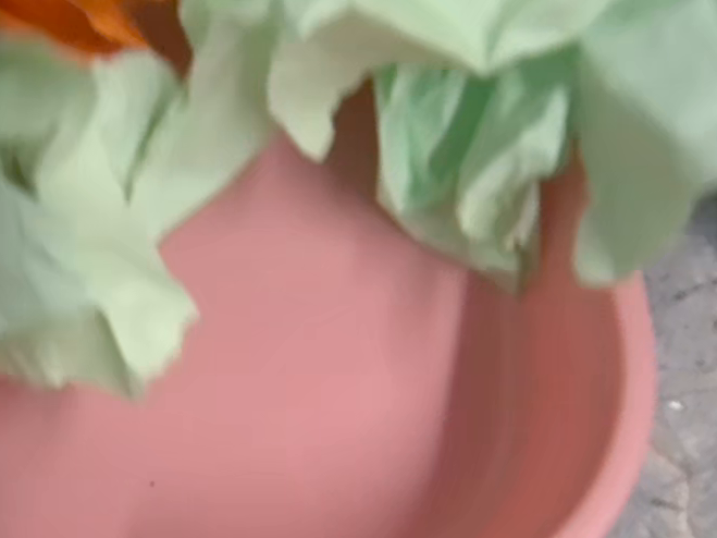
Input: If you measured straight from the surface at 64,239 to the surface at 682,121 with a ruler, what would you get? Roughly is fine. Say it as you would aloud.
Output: Seven centimetres.
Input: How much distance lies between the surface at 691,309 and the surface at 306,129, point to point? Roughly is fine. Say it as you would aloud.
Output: Eight centimetres.
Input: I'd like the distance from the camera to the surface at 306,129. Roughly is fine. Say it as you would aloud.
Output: Eleven centimetres.
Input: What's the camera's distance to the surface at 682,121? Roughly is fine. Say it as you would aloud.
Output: Ten centimetres.
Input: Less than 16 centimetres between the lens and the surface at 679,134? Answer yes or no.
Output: Yes.
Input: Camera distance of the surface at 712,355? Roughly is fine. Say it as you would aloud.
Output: Fifteen centimetres.
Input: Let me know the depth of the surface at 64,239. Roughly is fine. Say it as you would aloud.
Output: Nine centimetres.
